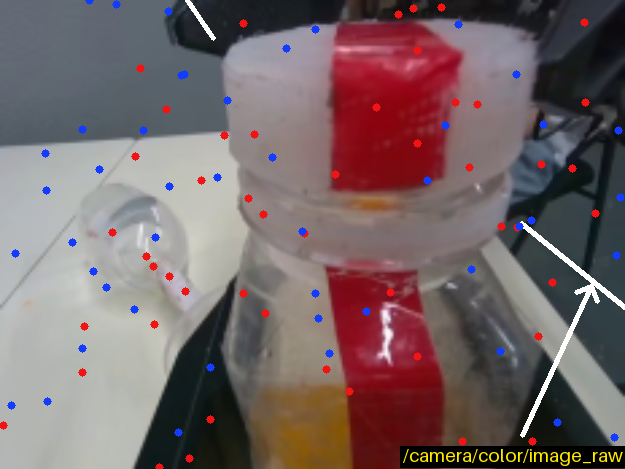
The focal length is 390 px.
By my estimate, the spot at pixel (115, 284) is 10.4 inches from the camera.
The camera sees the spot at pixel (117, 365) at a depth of 9.5 inches.
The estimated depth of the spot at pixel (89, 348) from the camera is 9.9 inches.
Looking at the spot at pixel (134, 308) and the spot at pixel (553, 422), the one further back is the spot at pixel (134, 308).
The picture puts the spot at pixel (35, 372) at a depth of 9.4 inches.
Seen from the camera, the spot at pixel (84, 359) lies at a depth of 9.7 inches.
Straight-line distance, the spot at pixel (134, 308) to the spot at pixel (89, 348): 1.5 inches.
